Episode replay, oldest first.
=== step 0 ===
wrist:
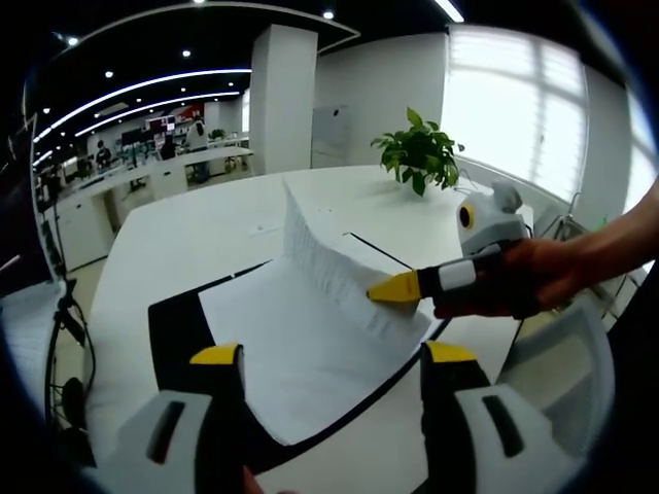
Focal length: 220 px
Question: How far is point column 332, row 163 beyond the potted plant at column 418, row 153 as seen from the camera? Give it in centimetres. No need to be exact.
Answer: Relative to the camera, point column 332, row 163 is deeper than the potted plant at column 418, row 153 by 266 centimeters.

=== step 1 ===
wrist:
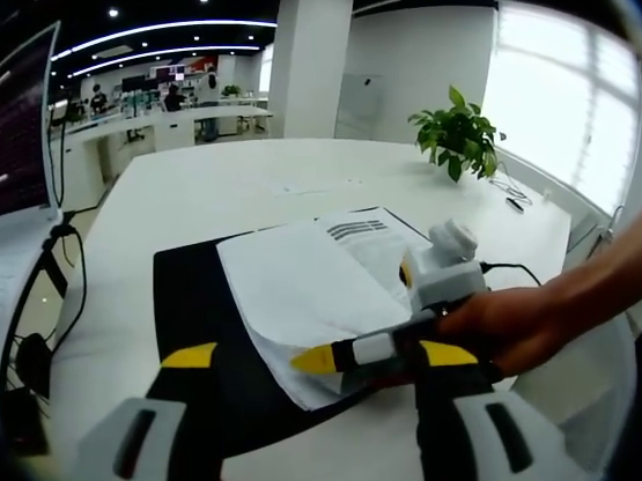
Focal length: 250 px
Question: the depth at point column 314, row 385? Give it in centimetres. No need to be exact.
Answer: The distance between the camera and point column 314, row 385 comes out to 21 centimeters.

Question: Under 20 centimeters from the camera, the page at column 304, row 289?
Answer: nope

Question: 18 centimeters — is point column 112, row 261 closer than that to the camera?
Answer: nope

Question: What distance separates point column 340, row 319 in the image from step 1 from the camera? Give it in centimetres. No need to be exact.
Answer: From where the picture was taken, point column 340, row 319 in the image from step 1 is about 28 centimeters away.

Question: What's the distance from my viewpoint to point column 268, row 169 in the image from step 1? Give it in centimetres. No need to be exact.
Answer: The distance between the lens and point column 268, row 169 in the image from step 1 is 70 centimeters.

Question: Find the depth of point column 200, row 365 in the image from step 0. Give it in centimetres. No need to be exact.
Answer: From the lens, point column 200, row 365 in the image from step 0 is about 7 centimeters away.

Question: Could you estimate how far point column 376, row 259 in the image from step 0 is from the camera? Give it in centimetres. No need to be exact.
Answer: The distance between the camera and point column 376, row 259 in the image from step 0 comes out to 44 centimeters.

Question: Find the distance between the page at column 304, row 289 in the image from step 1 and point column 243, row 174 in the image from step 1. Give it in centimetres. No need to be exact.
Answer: The distance from the page at column 304, row 289 in the image from step 1 to point column 243, row 174 in the image from step 1 is 46 centimeters.

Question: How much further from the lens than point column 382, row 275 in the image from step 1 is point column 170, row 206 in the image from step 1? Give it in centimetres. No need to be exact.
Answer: The depth of point column 170, row 206 in the image from step 1 exceeds that of point column 382, row 275 in the image from step 1 by 11 centimeters.

